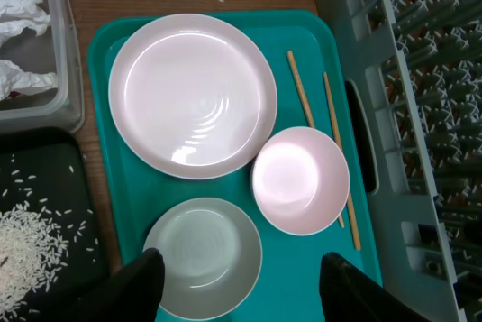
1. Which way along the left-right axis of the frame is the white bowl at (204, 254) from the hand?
left
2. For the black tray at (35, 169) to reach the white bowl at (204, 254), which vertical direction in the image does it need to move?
down
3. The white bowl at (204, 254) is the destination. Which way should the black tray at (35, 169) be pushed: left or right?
right
